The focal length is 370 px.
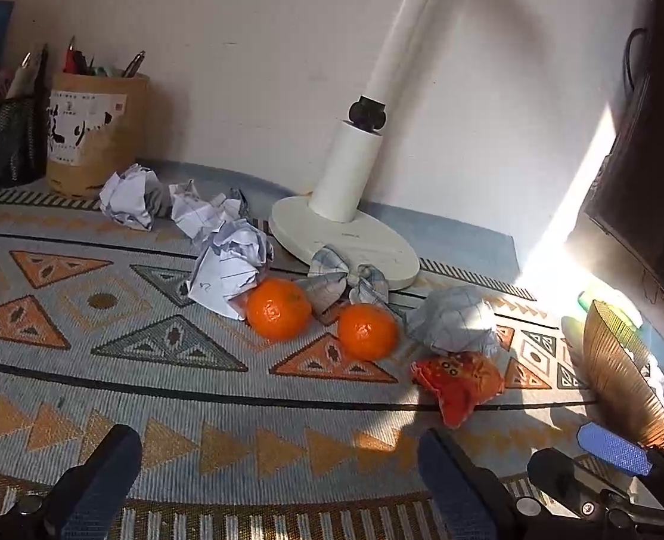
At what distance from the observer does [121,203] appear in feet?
0.809

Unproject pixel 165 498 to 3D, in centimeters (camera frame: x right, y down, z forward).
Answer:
(-6.5, 9.0, 11.4)

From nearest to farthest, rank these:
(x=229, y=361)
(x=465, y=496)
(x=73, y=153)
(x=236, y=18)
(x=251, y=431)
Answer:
(x=465, y=496)
(x=251, y=431)
(x=229, y=361)
(x=73, y=153)
(x=236, y=18)

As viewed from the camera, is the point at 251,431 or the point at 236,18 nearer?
the point at 251,431

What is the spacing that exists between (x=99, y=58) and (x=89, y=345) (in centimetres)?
32.2

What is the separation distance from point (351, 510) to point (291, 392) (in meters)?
0.073

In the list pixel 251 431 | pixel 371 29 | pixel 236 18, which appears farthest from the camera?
pixel 371 29

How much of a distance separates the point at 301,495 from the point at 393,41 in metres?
0.361

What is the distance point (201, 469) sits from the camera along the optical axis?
5.21 inches

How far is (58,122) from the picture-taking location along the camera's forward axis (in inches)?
9.39

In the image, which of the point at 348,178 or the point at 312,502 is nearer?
the point at 312,502

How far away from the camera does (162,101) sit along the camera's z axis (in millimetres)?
338

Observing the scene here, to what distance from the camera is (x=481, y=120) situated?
1.426 ft

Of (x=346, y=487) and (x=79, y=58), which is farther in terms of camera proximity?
(x=79, y=58)

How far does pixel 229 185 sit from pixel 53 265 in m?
0.225

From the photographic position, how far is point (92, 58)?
28.1 centimetres

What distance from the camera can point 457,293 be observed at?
10.11 inches

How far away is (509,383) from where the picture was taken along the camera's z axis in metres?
0.283

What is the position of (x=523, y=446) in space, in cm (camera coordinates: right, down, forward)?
(14.8, 12.1, 22.2)

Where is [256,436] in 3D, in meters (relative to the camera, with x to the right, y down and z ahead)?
(-0.035, 0.078, 0.158)

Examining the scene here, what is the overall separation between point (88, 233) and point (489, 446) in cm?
33.5

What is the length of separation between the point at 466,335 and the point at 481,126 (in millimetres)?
331

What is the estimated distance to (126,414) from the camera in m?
0.139
